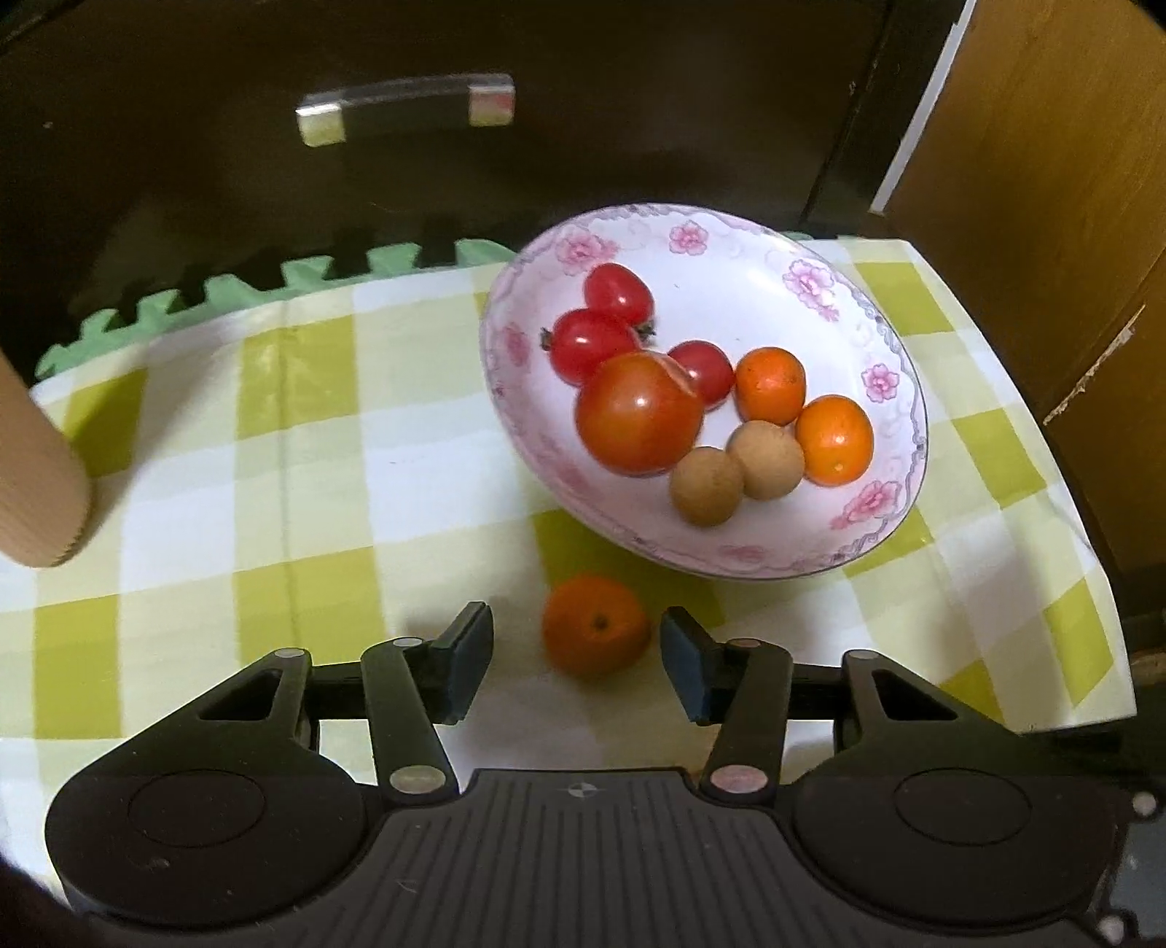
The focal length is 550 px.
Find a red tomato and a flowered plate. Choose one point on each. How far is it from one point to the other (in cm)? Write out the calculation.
Red tomato: at (638, 413), depth ≈ 17.1 cm
Flowered plate: at (726, 281), depth ≈ 24.8 cm
Difference across the image ≈ 9.5 cm
Depth difference = 24.8 − 17.1 = 7.7 cm
Straight-line distance = √(difference across the image² + depth difference²) = √(9.5² + 7.7²) = 12.2 cm
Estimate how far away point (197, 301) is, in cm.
22.4
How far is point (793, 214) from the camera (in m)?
0.28
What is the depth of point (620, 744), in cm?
16.1
